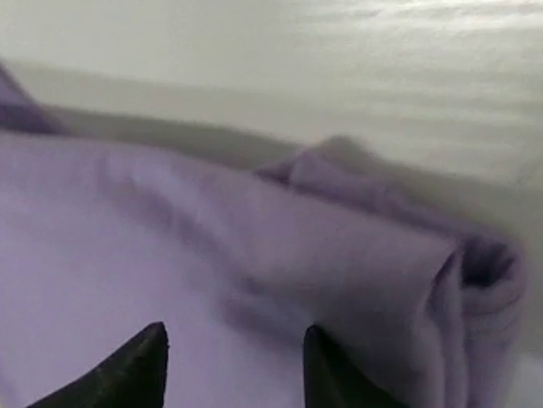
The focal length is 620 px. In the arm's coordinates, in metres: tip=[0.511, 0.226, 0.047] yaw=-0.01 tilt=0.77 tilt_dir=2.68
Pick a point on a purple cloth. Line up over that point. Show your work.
Purple cloth: at (74, 241)
Going straight down, the gripper lands at: (262, 316)
Offset right in the image ≈ -0.082 m
Offset up in the image ≈ -0.010 m (measured parallel to the ground, though from here the point appears above the landing spot)
Image right, in the arm's axes = (cos(yaw), sin(yaw)) = (cos(-0.01), sin(-0.01)) = (1.000, -0.010)
Image up, in the arm's axes = (-sin(yaw), cos(yaw)) = (0.010, 1.000)
Move = offset right × image right + offset up × image up = -0.082 × (1.000, -0.010) + (-0.010) × (0.010, 1.000) = (-0.082, -0.009) m
Target = tip + move = (0.511, 0.226) + (-0.082, -0.009) = (0.429, 0.217) m
Length of the move = √((-0.082)² + (-0.009)²) = 0.082 m
Lined up before moving (within 0.02 m)? 0.082 ≥ 0.02, so no
